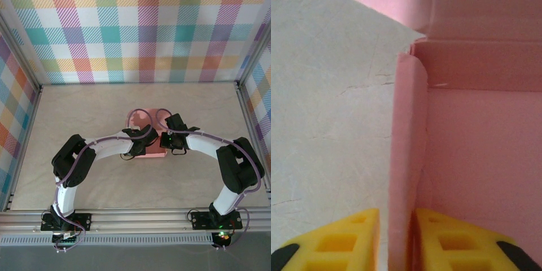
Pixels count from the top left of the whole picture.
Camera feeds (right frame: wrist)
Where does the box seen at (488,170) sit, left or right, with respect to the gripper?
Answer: Right
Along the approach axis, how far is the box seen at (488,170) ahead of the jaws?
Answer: 1.6 centimeters
